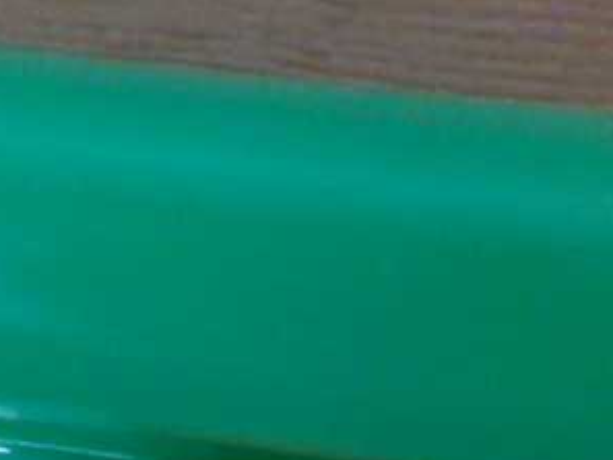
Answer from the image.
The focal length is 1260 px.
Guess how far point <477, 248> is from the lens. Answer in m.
0.169 m
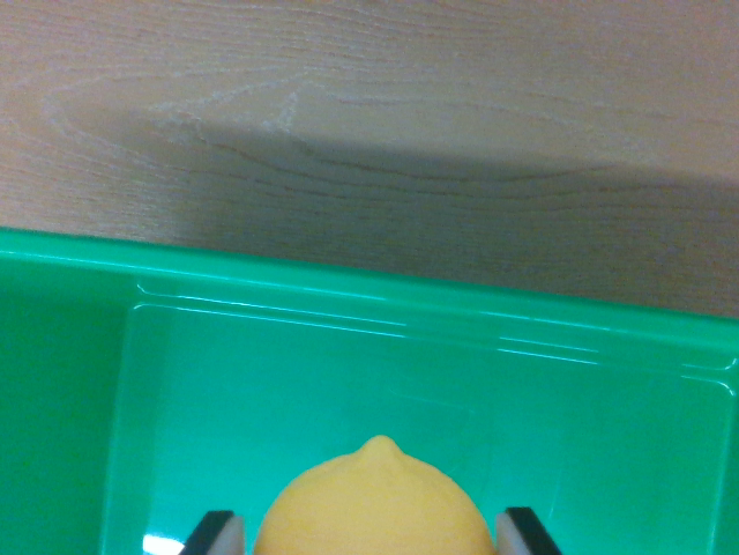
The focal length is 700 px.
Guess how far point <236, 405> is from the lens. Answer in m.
0.410 m
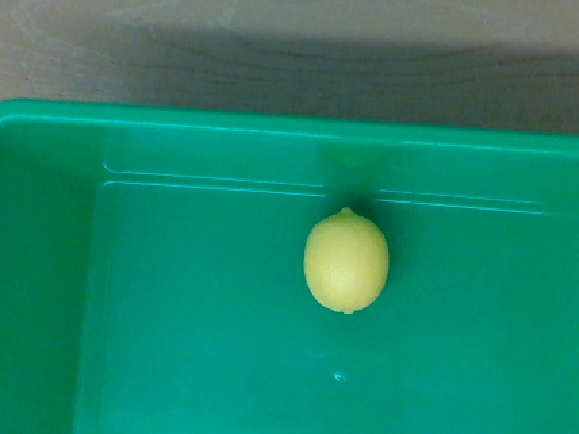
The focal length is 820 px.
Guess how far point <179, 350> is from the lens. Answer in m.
0.547 m
